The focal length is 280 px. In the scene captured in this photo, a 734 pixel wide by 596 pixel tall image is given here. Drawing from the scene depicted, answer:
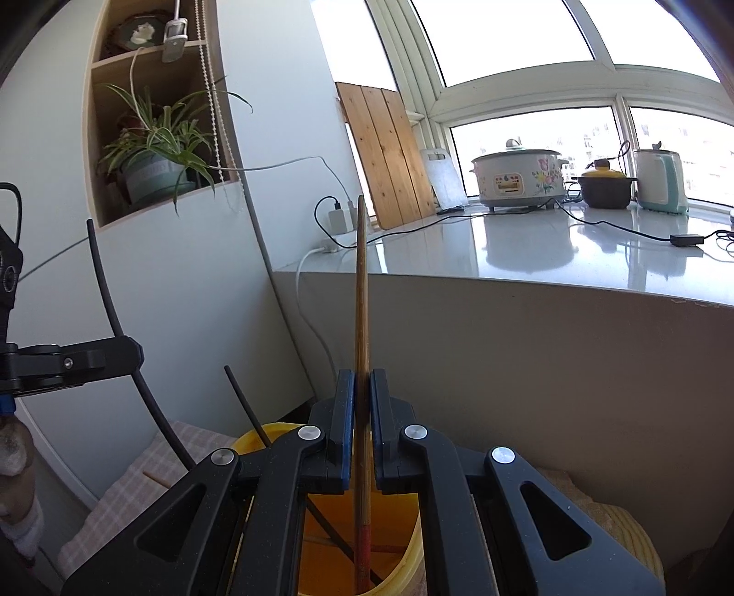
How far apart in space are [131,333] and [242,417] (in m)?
0.29

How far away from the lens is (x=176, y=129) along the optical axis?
289 mm

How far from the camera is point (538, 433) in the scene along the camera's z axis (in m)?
0.23

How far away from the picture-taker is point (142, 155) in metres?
0.34

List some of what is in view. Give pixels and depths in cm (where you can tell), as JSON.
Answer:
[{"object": "yellow container", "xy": [408, 545]}, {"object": "chopstick", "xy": [361, 367], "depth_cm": 12.1}, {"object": "plank panel", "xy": [379, 160], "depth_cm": 68.5}]

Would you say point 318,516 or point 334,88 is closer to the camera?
point 318,516

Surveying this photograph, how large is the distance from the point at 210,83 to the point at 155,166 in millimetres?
208

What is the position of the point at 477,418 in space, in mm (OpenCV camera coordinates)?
(135, 134, 290)

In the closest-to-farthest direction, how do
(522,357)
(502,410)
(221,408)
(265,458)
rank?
(265,458) → (522,357) → (502,410) → (221,408)

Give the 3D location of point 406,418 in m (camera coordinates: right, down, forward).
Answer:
(0.015, 0.038, 0.088)

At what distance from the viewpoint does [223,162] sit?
44.9 centimetres

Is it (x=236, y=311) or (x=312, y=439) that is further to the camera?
(x=236, y=311)

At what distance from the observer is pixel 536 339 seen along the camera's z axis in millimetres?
211

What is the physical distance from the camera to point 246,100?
1.424ft

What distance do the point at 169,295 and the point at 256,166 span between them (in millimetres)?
298

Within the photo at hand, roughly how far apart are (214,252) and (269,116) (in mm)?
311

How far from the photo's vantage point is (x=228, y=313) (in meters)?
0.50

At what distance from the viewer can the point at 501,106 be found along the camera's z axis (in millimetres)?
661
